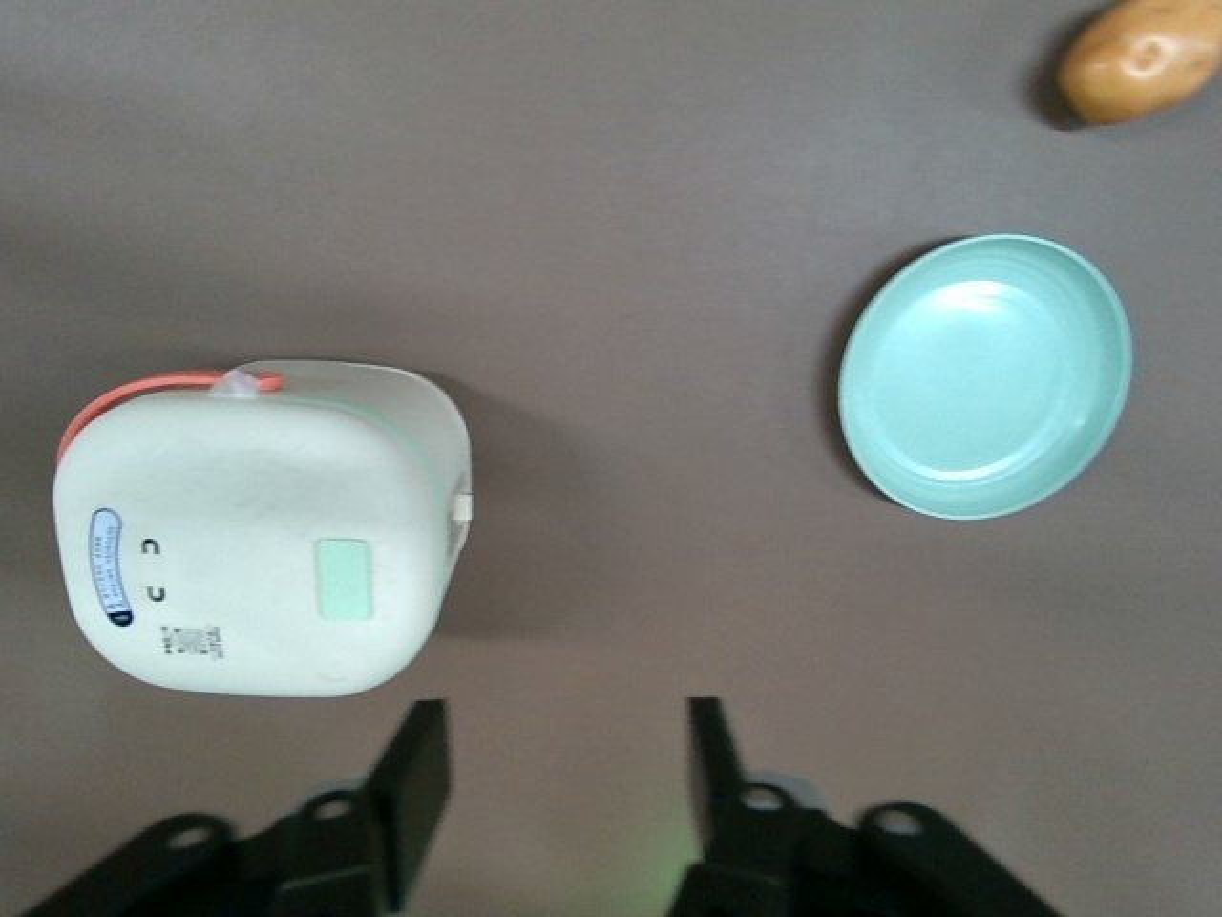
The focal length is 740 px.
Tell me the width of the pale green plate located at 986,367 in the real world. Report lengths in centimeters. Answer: ~20.0 centimeters
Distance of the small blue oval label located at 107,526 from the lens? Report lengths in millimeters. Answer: ~352 millimeters
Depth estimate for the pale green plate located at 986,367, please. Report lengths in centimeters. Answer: ~51.2 centimeters
